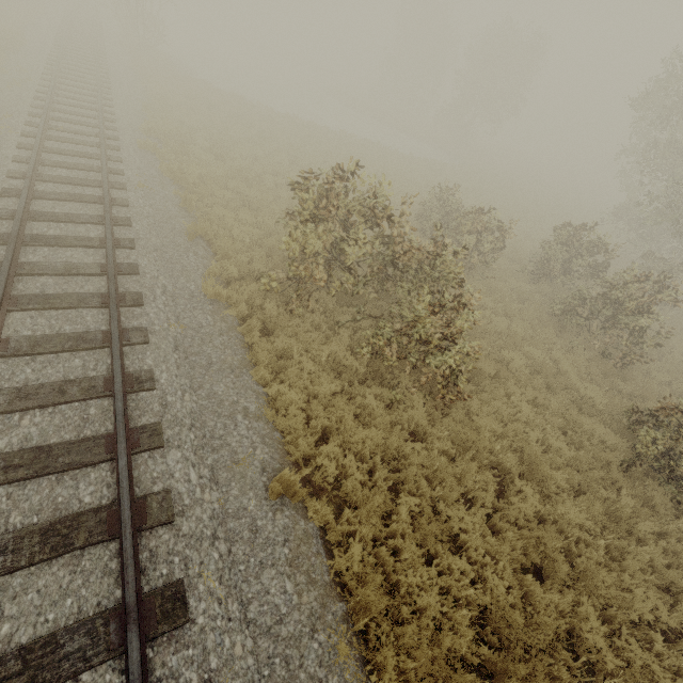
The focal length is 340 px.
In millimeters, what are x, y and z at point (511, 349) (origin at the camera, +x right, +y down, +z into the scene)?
(4801, 226, 9633)

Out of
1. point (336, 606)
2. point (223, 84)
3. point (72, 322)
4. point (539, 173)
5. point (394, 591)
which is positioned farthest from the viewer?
point (539, 173)

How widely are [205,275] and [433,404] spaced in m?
5.68

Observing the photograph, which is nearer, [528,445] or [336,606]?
[336,606]

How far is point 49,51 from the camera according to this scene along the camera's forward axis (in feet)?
57.8

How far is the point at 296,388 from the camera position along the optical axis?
665 centimetres

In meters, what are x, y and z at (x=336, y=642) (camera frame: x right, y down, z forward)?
(-0.05, 3.45, 3.91)

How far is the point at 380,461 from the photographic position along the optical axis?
641cm

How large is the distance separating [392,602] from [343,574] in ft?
2.30

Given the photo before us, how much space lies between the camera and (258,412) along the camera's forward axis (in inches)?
230

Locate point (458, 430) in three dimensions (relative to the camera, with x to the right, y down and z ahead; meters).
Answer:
(2.54, 1.93, 7.41)

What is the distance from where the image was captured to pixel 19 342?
5195 mm

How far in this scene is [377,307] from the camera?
9.27 m

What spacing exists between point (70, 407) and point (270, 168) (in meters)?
13.6

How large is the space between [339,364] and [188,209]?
7038 millimetres

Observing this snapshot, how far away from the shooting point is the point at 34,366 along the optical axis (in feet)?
16.5

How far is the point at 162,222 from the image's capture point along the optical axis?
30.2 ft

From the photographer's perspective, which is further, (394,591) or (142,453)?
(394,591)

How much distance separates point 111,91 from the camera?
15.8 m

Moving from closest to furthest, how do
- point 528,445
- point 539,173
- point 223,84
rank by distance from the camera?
point 528,445 < point 223,84 < point 539,173

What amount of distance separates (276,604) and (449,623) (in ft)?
7.78

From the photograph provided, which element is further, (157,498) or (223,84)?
(223,84)
